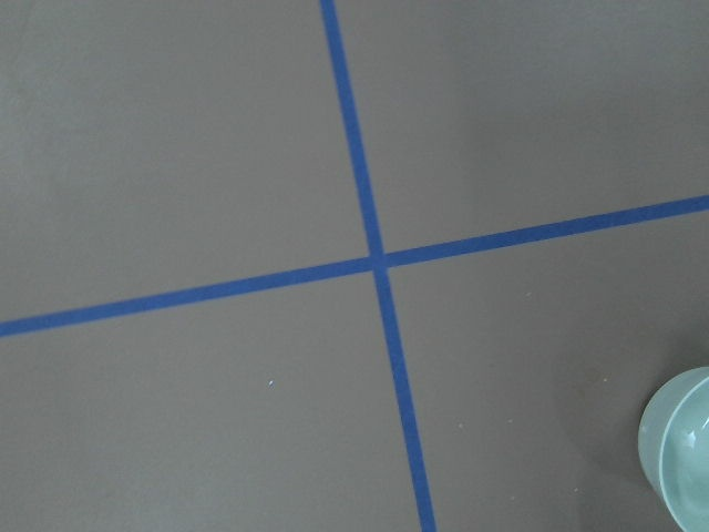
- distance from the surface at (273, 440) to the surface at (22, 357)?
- about 7.1 in
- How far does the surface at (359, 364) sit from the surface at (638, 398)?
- about 7.6 in
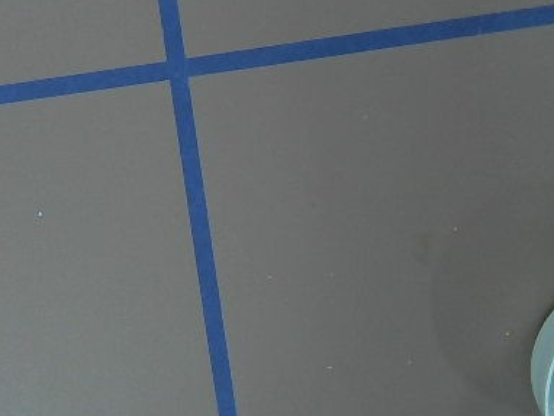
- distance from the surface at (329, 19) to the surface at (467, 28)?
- about 2.9 in
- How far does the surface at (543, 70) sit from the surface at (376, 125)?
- about 3.6 in
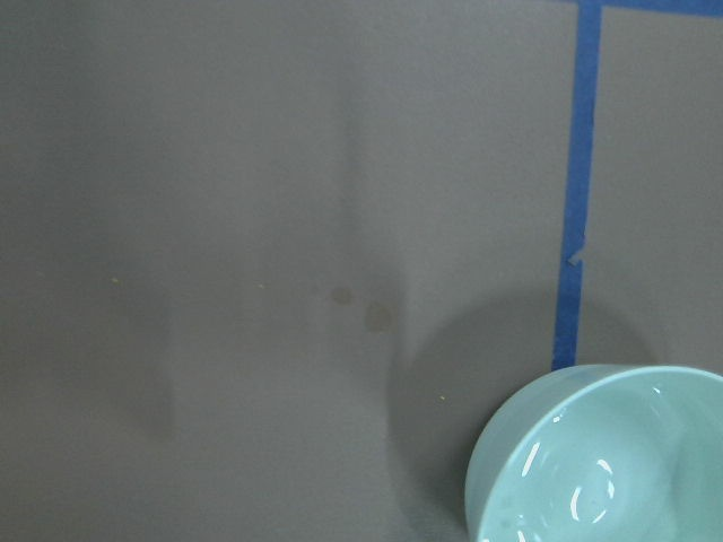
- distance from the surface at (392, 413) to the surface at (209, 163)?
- about 4.6 in
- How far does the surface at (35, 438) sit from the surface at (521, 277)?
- about 7.5 in
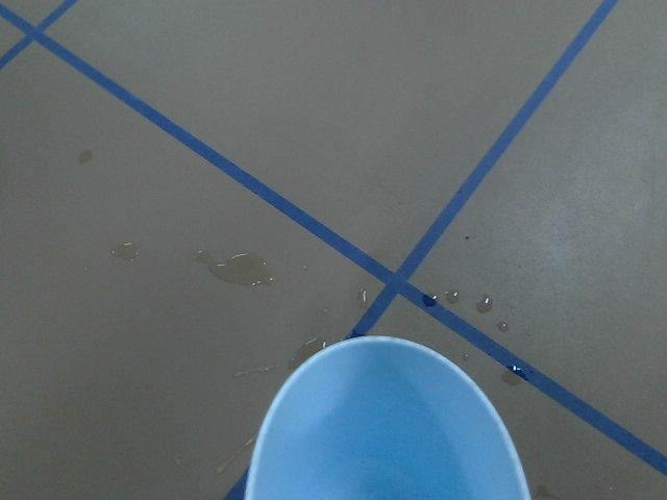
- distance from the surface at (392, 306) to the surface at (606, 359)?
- about 5.4 in
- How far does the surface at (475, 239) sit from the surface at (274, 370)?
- about 6.5 in
